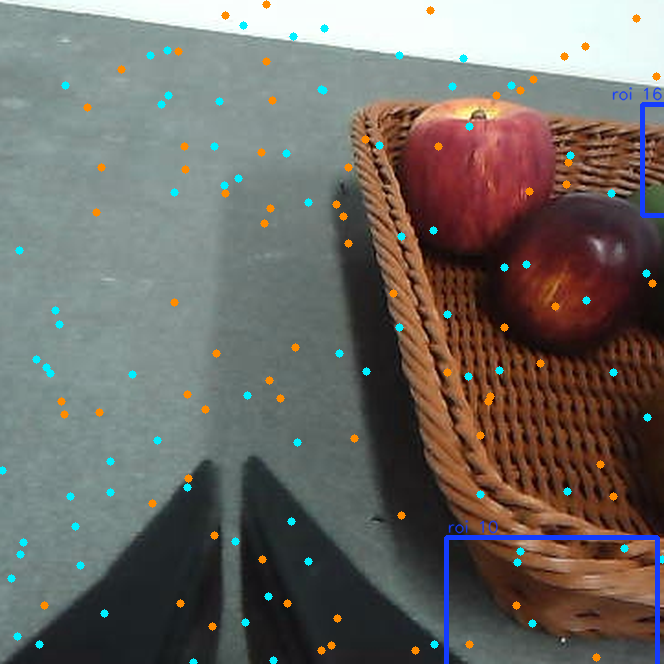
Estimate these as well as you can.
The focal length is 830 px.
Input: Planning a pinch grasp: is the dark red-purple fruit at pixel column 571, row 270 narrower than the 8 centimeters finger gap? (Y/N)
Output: Y
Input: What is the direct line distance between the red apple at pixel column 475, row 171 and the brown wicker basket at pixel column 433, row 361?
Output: About 14.2 centimeters.
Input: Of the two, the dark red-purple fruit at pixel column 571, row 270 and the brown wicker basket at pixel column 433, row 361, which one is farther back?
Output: The dark red-purple fruit lies farther out.
